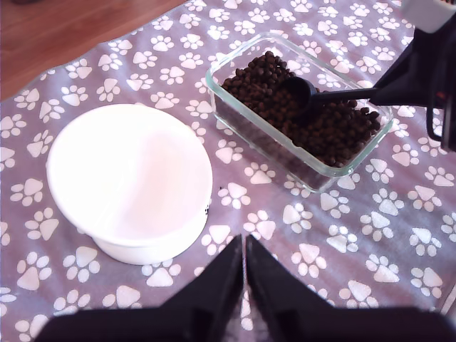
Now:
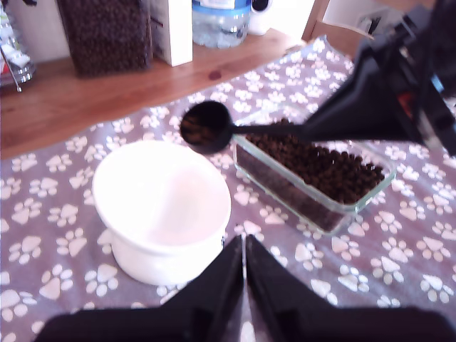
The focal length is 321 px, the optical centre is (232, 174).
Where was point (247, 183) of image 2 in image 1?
[229, 135]
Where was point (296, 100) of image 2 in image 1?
[282, 18]
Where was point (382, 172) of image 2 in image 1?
[377, 119]
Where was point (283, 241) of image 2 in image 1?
[271, 203]
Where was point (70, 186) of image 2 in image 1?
[29, 155]
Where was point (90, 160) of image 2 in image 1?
[47, 120]
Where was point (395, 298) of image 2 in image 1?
[383, 255]
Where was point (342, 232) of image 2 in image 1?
[331, 187]
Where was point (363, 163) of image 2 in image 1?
[357, 107]
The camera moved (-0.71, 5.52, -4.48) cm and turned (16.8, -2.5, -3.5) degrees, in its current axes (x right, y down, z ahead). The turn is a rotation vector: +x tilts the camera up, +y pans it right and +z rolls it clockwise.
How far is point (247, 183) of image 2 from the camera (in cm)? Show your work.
Same point in image 1: (229, 135)
Lens distortion: small
With the camera's turn undone = (229, 135) rotated by (-16.8, 2.5, 3.5) degrees = (243, 230)
Disparity in y = 230 - 183 = 47 px
Pixels from centre = 230 - 174 = 56 px
Depth = (focal length × move down - pixels from centre × move ahead) / disparity = (321 × 5.52 - 56 × (-4.48)) / 47 = (1771.92 - (-250.88)) / 47 = 2022.8 / 47 = 43.0 cm
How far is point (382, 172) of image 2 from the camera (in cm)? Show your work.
Same point in image 1: (377, 119)
Lens distortion: small
With the camera's turn undone = (377, 119) rotated by (-16.8, 2.5, 3.5) degrees = (394, 223)
Disparity in y = 223 - 172 = 51 px
Pixels from centre = 223 - 174 = 49 px
Depth = (focal length × move down - pixels from centre × move ahead) / disparity = (321 × 5.52 - 49 × (-4.48)) / 51 = (1771.92 - (-219.52)) / 51 = 1991.44 / 51 = 39.0 cm
